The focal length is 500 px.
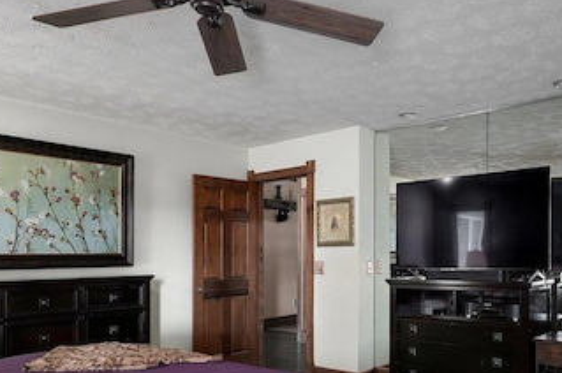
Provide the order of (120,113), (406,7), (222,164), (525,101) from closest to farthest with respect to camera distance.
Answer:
(406,7) → (525,101) → (120,113) → (222,164)

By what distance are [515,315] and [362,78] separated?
197 centimetres

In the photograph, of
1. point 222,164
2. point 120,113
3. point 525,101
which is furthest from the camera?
point 222,164

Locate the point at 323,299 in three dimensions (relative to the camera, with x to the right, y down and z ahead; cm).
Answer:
(43, 113, 487)

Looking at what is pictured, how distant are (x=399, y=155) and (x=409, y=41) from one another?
210cm

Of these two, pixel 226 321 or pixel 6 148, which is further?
pixel 226 321

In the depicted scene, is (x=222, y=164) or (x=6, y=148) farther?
(x=222, y=164)

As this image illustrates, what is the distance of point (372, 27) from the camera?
6.84 ft

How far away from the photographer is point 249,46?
10.0ft

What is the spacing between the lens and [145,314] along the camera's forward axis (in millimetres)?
4255

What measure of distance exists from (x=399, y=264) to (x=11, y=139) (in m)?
3.18

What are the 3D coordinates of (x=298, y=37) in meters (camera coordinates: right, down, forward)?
(0.12, -0.80, 2.89)

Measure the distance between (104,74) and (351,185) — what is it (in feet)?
7.29

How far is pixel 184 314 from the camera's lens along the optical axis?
16.4ft

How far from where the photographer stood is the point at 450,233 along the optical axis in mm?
3929

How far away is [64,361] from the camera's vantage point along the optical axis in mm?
2243

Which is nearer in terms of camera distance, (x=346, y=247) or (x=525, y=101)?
(x=525, y=101)

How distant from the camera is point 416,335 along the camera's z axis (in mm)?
3718

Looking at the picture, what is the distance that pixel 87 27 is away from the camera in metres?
2.93

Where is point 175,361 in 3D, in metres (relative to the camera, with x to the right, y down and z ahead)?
(-0.47, 0.80, 2.30)

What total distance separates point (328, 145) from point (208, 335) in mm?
2207

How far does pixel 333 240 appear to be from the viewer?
4.83m

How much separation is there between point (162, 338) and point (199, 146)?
1.94 metres
